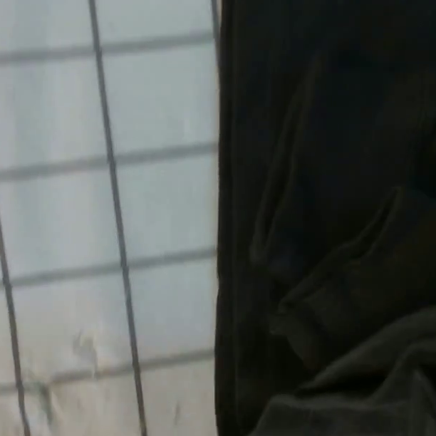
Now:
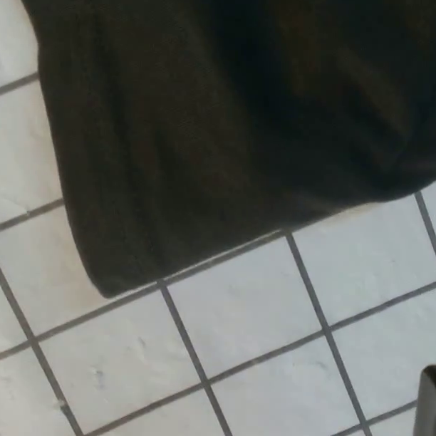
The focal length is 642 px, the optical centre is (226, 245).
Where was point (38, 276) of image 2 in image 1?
[160, 317]
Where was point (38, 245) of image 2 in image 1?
[169, 292]
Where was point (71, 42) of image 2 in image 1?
[249, 144]
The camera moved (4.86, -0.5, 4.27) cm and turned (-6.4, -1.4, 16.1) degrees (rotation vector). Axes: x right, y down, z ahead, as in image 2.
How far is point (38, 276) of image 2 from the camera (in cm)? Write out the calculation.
In image 1: (160, 317)
Lens distortion: small
Corrected for the turn = (160, 317) rotated by (6.4, 1.4, -16.1) degrees = (188, 259)
Shift in x = 188 - 38 = 150 px
Pixels from centre = 188 - 226 = -38 px
Depth = (focal length × move right - pixels from centre × move ahead) / shift = (642 × 4.86 - (-38) × 4.27) / 150 = (3120.12 - (-162.26)) / 150 = 3282.38 / 150 = 21.9 cm
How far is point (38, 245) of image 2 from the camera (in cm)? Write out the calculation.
In image 1: (169, 292)
Lens distortion: small
Corrected for the turn = (169, 292) rotated by (6.4, 1.4, -16.1) degrees = (190, 233)
Shift in x = 190 - 38 = 152 px
Pixels from centre = 190 - 226 = -36 px
Depth = (focal length × move right - pixels from centre × move ahead) / shift = (642 × 4.86 - (-36) × 4.27) / 152 = (3120.12 - (-153.72)) / 152 = 3273.84 / 152 = 21.5 cm
